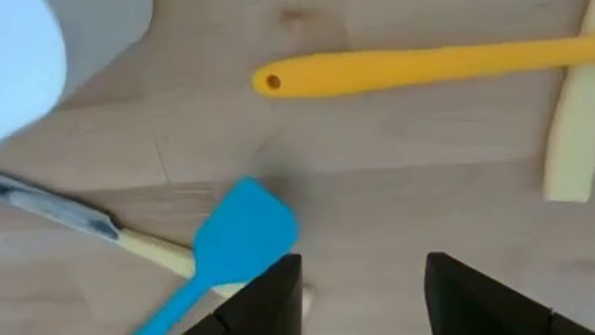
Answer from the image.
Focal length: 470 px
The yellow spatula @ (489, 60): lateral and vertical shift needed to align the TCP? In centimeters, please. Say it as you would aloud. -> right six centimetres, up four centimetres
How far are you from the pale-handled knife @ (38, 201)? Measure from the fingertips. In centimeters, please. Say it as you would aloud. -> twenty-one centimetres
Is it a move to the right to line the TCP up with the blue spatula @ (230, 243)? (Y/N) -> N
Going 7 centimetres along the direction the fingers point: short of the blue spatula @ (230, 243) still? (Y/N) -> Y
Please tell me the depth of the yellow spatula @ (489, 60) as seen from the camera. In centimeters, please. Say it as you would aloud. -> eighteen centimetres
